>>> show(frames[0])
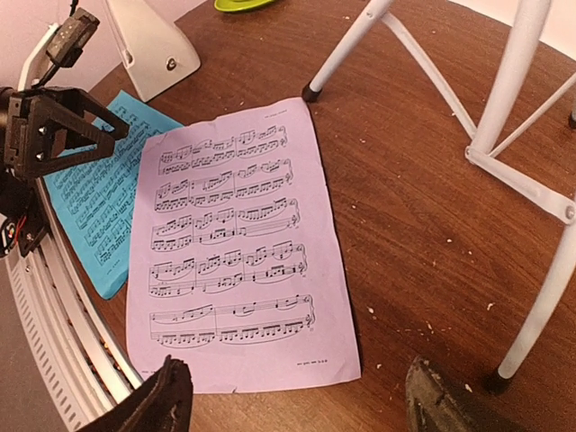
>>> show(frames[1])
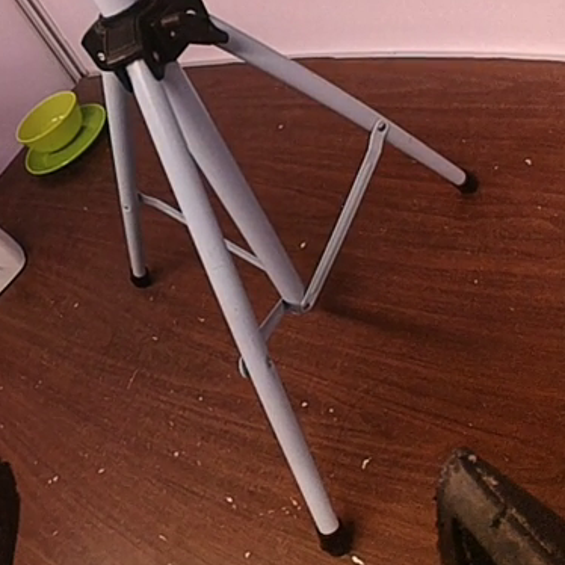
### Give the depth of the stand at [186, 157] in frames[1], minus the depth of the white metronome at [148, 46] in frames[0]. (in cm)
-13.1 cm

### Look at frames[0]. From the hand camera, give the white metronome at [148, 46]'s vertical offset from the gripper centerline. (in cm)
Up: 16.1 cm

